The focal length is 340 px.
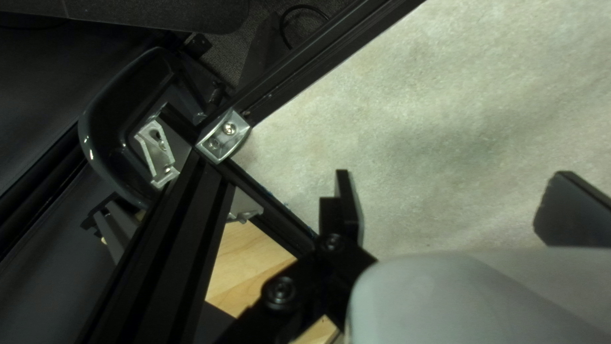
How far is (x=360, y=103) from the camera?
222 mm

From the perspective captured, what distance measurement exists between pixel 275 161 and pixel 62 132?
1.685 feet

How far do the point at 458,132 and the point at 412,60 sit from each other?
65 mm

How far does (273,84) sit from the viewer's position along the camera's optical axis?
216 millimetres

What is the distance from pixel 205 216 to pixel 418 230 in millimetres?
187

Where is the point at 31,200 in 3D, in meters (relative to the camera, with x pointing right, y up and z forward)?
(-0.388, -0.039, 0.481)

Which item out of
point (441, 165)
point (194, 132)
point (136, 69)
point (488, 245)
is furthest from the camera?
point (488, 245)

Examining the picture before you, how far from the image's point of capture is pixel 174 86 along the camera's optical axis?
1.083 ft

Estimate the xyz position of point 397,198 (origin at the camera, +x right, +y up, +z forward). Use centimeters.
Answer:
(7.4, -2.1, 27.3)

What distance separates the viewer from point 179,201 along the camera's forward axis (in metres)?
0.19

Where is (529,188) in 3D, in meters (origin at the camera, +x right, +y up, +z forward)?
(0.177, -0.012, 0.267)

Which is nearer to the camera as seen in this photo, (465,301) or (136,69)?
(465,301)

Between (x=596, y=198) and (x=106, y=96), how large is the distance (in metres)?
0.28

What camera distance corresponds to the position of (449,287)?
72 mm

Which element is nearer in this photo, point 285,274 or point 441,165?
point 285,274

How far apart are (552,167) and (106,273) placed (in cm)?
55.7

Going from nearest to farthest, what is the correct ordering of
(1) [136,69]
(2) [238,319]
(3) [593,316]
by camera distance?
1. (3) [593,316]
2. (2) [238,319]
3. (1) [136,69]

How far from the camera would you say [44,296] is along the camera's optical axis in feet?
1.44

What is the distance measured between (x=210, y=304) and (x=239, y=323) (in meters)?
0.31

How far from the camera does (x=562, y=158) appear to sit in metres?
0.25

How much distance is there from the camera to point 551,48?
0.658 feet

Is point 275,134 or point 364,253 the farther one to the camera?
point 275,134

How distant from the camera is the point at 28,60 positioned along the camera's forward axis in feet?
2.00
